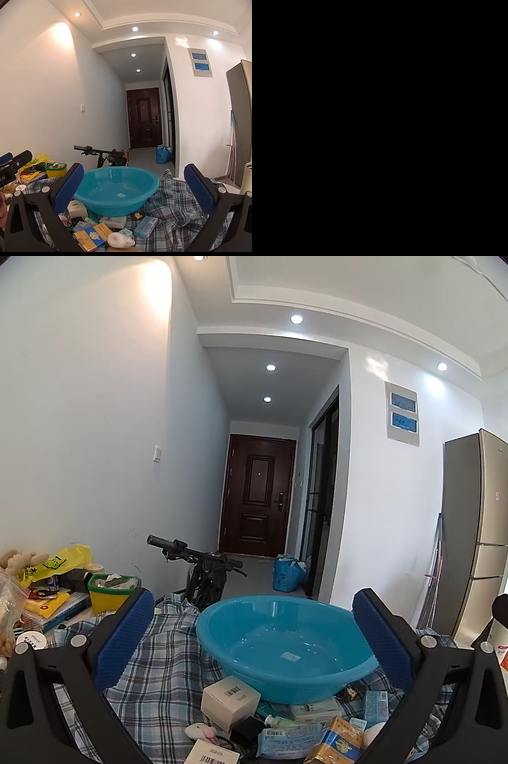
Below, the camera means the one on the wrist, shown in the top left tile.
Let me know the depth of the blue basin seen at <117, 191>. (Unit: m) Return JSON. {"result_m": 0.49}
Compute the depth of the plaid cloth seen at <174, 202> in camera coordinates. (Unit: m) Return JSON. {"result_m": 0.34}
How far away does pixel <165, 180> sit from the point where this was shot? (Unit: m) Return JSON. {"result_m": 0.53}
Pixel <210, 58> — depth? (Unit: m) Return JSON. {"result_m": 1.30}
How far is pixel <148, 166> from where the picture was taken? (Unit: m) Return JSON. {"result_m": 2.61}
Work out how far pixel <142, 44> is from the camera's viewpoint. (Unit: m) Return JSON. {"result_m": 1.75}
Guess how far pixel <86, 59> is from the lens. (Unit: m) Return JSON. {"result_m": 1.59}
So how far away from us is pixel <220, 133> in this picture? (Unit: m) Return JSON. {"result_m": 1.36}
